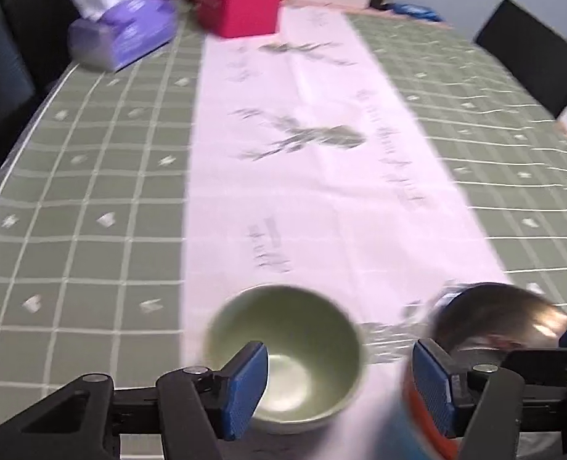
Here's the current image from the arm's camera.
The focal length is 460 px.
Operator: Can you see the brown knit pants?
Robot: no
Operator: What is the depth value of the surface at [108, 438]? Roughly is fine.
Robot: 76 mm
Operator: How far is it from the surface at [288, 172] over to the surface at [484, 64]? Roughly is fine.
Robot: 622 mm
